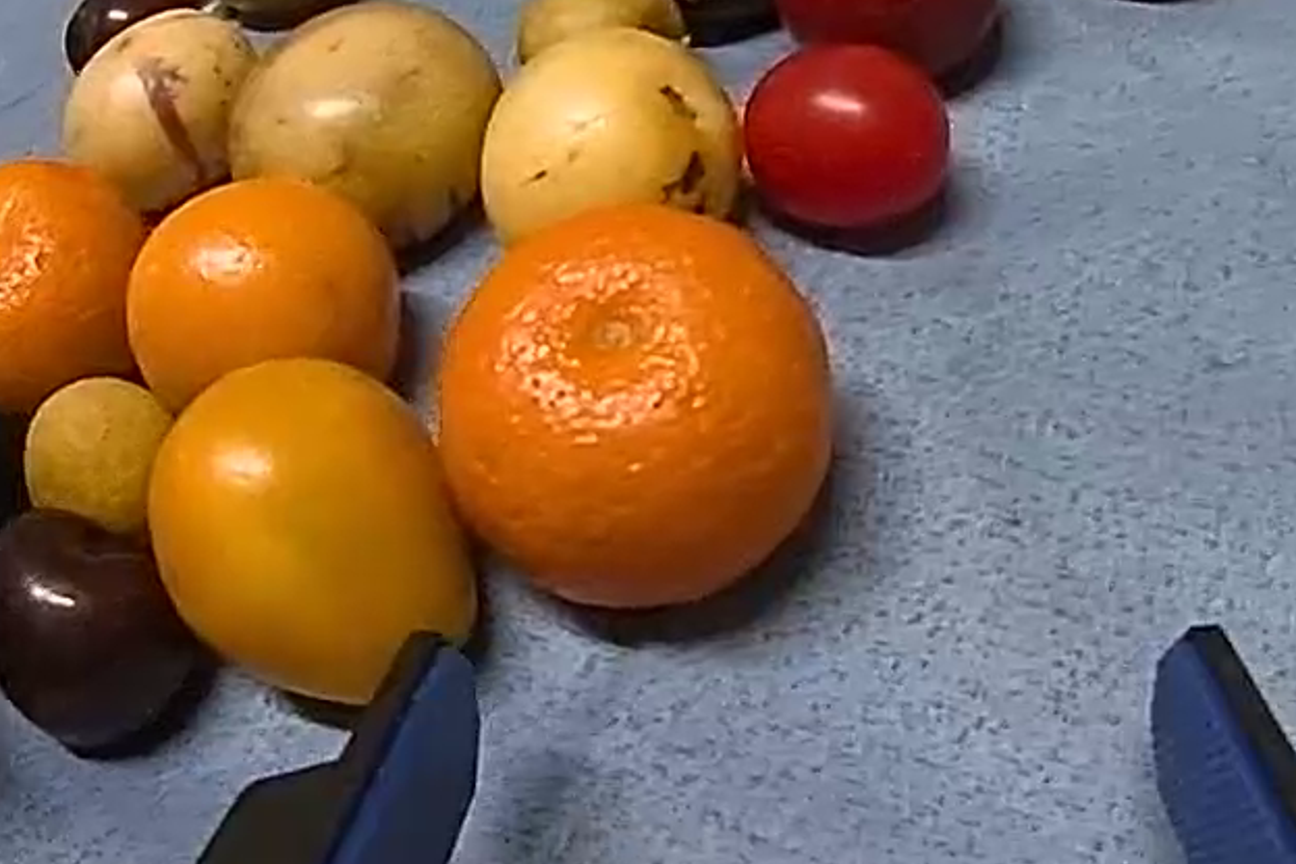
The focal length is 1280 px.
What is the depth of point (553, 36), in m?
0.197
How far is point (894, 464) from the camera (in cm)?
15.9
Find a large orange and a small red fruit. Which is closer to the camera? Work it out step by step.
Large orange: at (638, 372), depth ≈ 13.0 cm
Small red fruit: at (846, 129), depth ≈ 17.5 cm
Compare the depths: 13.0 < 17.5
Closer to the camera: large orange
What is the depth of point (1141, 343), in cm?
16.8
